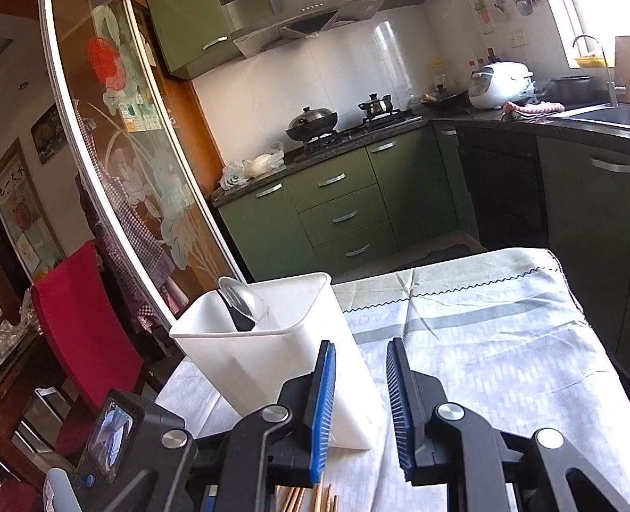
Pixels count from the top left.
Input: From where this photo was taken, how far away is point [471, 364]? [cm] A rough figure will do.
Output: 29 cm.
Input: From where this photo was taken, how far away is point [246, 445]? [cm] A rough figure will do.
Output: 7 cm.
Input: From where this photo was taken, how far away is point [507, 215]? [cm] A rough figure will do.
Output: 119 cm.
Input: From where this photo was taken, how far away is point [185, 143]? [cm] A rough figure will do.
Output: 166 cm.
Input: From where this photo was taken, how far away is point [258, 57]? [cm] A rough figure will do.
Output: 191 cm.
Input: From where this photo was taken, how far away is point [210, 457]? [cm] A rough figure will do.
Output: 7 cm.
